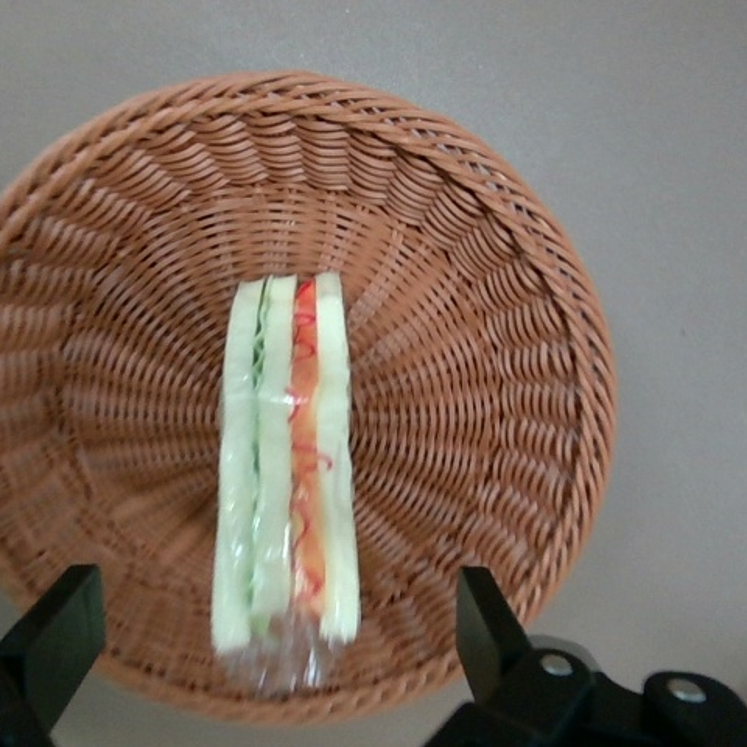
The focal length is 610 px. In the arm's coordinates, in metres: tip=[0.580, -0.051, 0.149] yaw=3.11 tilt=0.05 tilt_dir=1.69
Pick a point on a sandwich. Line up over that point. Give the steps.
Sandwich: at (288, 467)
Spot straight below the gripper: (293, 490)
Gap right in the picture ~ -0.002 m
Gap up in the picture ~ 0.007 m
Picture right, in the arm's axes = (cos(yaw), sin(yaw)) = (cos(3.11), sin(3.11)) = (-1.000, 0.032)
Picture up, in the arm's axes = (-sin(yaw), cos(yaw)) = (-0.032, -1.000)
Move = gap right * picture right + gap up * picture up = -0.002 * (-1.000, 0.032) + 0.007 * (-0.032, -1.000) = (0.002, -0.007) m
Goal = tip + move = (0.580, -0.051) + (0.002, -0.007) = (0.582, -0.058) m
Distance to move = sqrt(0.002**2 + (-0.007)**2) = 0.007 m
Lined up to begin with (within 0.02 m)? 0.007 < 0.02, so yes
